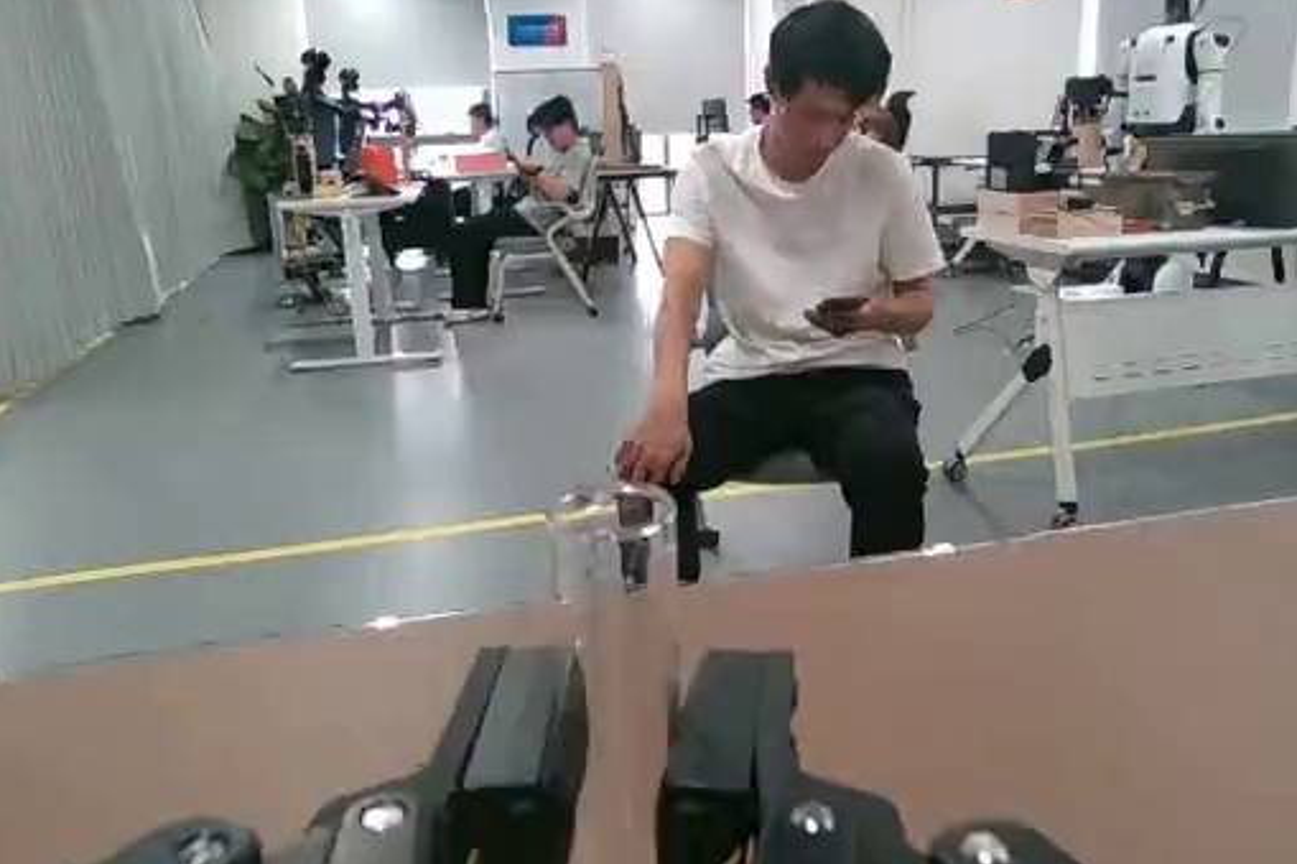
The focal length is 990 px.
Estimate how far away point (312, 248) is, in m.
5.960
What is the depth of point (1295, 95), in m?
4.153
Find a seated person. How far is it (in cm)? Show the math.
Location: (796, 276)
Opposite edges: (661, 267), (935, 285)
Apparent span = √((935 − 661)² + (285 − 267)²) = 275 px
Physical span ≈ 47.9 cm
Distance from the camera = focal length × physical span ÷ apparent span = 990 × 47.9 ÷ 275 = 172.4 cm
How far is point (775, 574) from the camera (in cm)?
68.0
